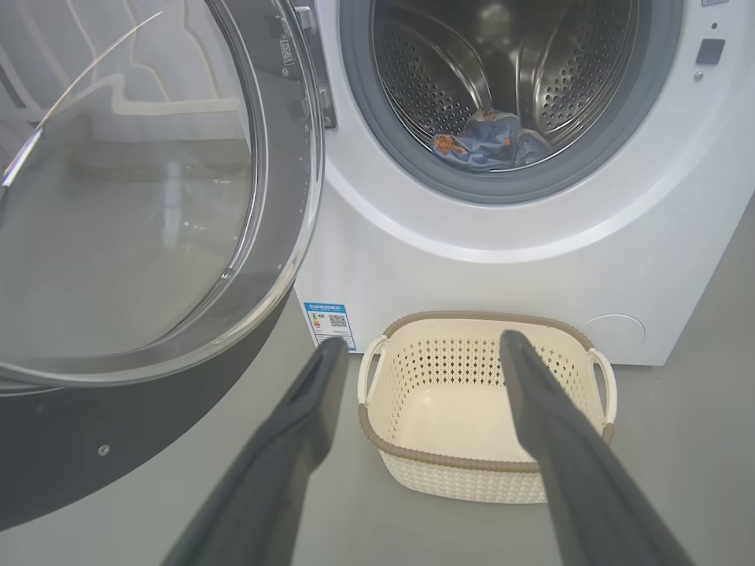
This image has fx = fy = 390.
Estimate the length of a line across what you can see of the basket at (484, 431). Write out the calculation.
Physical size: about 22.6 cm
Edge pixels: (479, 500), (493, 314)
Size in pixels = sqrt((493 - 479)^2 + (500 - 314)^2) = 187 px
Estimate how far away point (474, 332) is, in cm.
54.7
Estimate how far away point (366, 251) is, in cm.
50.2
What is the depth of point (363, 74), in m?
0.39
